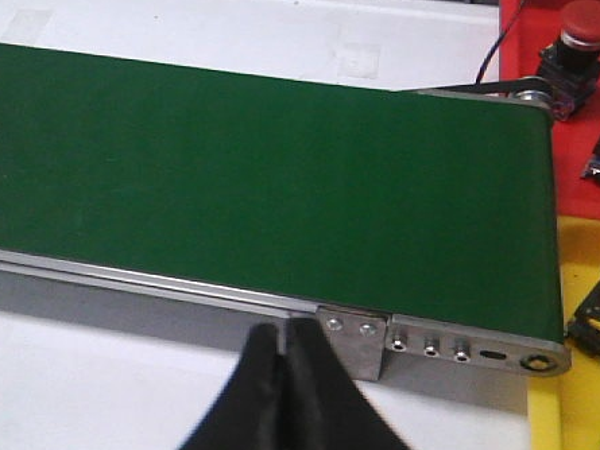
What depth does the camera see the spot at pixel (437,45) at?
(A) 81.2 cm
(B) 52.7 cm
B
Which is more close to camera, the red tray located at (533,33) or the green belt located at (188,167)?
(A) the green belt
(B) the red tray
A
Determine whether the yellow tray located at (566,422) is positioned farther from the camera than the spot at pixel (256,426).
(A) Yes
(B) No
A
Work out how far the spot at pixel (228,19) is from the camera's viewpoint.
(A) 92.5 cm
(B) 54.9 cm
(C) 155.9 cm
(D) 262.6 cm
B
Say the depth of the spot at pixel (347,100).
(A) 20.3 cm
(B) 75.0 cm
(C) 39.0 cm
C
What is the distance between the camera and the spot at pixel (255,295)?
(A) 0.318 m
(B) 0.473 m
A
